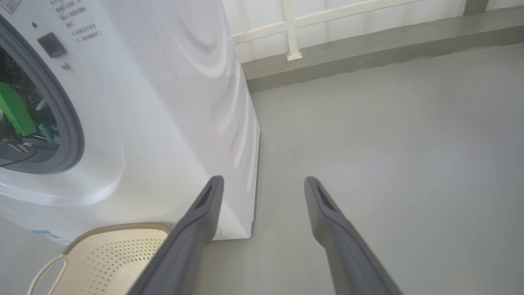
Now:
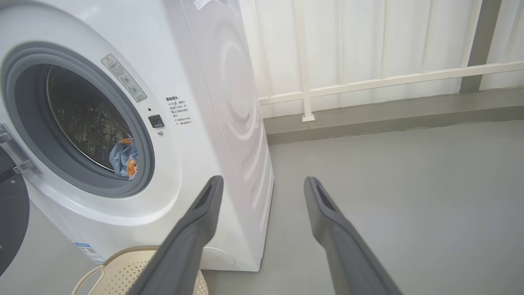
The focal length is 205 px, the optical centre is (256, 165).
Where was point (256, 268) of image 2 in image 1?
[247, 235]
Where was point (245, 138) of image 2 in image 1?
[212, 73]
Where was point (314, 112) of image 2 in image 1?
[300, 49]
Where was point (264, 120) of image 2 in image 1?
[243, 63]
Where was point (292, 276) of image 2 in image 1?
[289, 238]
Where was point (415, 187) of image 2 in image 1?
[421, 124]
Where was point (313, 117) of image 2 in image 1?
[300, 54]
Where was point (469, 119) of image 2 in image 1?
[476, 44]
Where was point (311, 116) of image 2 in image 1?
[297, 53]
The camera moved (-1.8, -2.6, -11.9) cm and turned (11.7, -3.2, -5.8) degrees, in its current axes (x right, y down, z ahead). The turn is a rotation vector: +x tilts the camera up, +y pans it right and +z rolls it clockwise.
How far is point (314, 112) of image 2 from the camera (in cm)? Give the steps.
Same point in image 1: (300, 49)
Lens distortion: small
Without the rotation = (300, 49) rotated by (-11.7, 3.2, 5.8) degrees = (317, 103)
Shift in y = 103 - 112 = -9 px, too small to triangulate
Depth ≈ 133.0 cm
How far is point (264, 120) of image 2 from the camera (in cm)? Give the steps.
Same point in image 1: (243, 63)
Lens distortion: small
Without the rotation = (243, 63) rotated by (-11.7, 3.2, 5.8) degrees = (263, 111)
Shift in y = 111 - 120 = -9 px, too small to triangulate
Depth ≈ 138.6 cm
